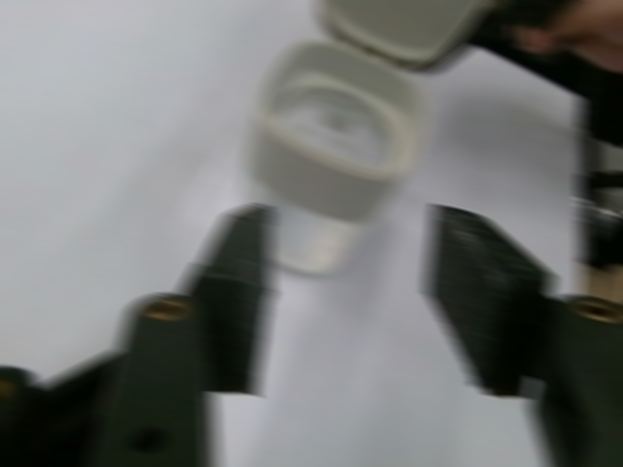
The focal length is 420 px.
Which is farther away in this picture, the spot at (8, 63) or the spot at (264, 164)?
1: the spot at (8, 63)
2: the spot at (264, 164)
1
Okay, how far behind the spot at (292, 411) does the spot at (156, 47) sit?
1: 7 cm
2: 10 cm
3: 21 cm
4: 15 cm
2
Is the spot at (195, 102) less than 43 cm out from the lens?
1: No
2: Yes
2
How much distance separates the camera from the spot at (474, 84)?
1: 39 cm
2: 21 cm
1
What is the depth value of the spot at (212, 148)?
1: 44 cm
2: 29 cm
2
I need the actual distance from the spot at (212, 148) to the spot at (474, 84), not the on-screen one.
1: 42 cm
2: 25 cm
2
